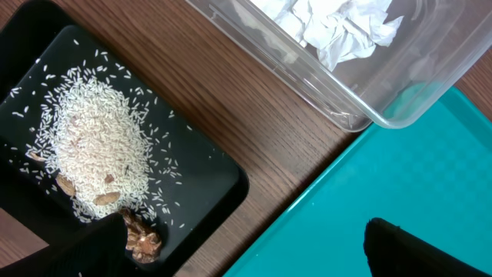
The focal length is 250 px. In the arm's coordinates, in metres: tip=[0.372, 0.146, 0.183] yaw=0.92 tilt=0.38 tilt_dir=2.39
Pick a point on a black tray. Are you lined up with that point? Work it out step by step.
Black tray: at (40, 33)
Spot straight below the gripper: (239, 156)
Offset right in the picture ≈ -0.204 m
Offset up in the picture ≈ 0.125 m
Picture right, in the arm's axes = (cos(yaw), sin(yaw)) = (cos(0.92), sin(0.92)) = (0.606, 0.796)
Picture up, in the arm's axes = (-sin(yaw), cos(yaw)) = (-0.796, 0.606)
Move = offset right * picture right + offset up * picture up = -0.204 * (0.606, 0.796) + 0.125 * (-0.796, 0.606) = (-0.223, -0.087) m
Goal = tip + move = (0.372, 0.146) + (-0.223, -0.087) = (0.149, 0.059) m
Distance to move = sqrt((-0.223)^2 + (-0.087)^2) = 0.239 m
Lined up (within 0.02 m)? 0.239 >= 0.02, so no
